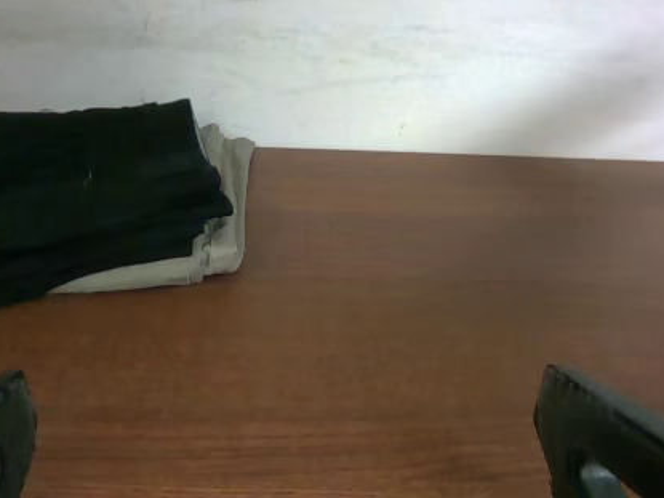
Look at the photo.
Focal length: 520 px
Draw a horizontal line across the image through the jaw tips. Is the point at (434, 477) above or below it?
Below.
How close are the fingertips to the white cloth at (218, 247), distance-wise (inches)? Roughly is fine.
Approx. 12 in.
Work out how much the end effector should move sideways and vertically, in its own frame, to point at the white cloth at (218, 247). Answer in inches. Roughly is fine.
2 in left, 5 in down.
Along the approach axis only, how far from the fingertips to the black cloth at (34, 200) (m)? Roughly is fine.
Approx. 0.29 m.
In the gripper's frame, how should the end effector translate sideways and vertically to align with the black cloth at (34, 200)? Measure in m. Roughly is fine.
0.20 m left, 0.10 m down.
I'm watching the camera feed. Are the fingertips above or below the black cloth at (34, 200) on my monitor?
Below.
